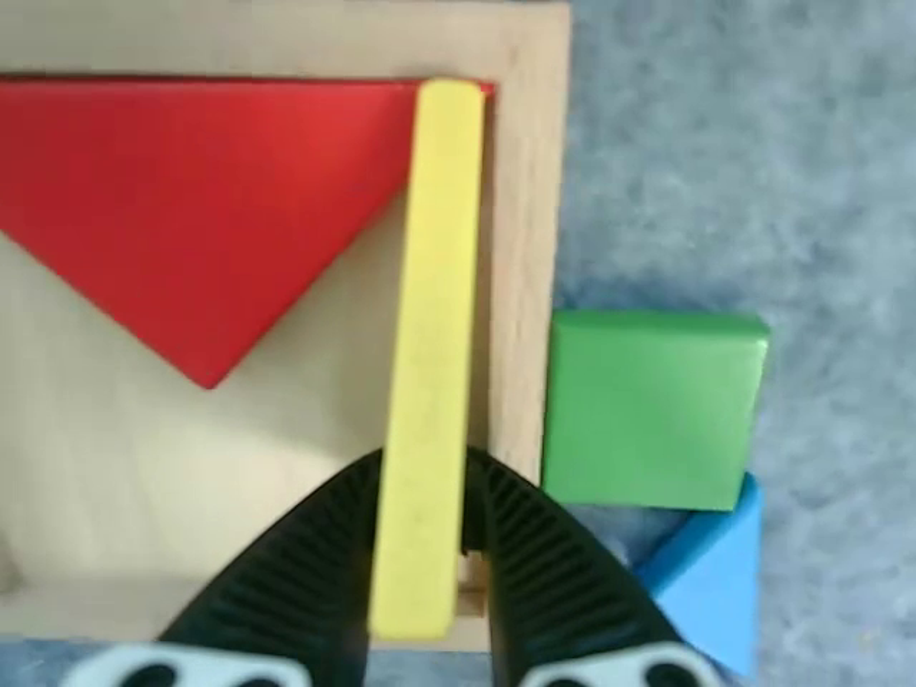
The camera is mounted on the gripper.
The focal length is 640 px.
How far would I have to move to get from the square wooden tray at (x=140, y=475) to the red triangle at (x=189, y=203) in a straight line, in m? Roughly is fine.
0.06 metres or so.
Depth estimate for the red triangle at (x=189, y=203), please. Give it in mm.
The depth is 96 millimetres.
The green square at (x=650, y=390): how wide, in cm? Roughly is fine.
It's about 3 centimetres across.
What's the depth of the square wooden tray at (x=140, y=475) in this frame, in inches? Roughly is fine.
About 5 inches.
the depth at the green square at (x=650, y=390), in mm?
Maybe 106 millimetres.
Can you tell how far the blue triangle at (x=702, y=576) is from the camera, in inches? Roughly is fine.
Somewhere near 5 inches.
